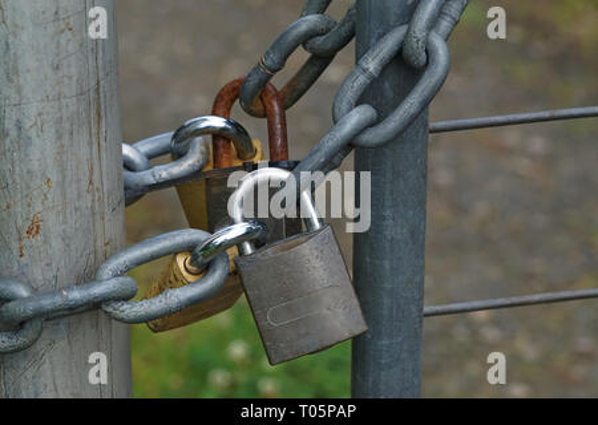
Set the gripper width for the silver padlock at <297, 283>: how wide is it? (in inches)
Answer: Around 1.9 inches
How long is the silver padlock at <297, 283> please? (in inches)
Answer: Around 3.5 inches
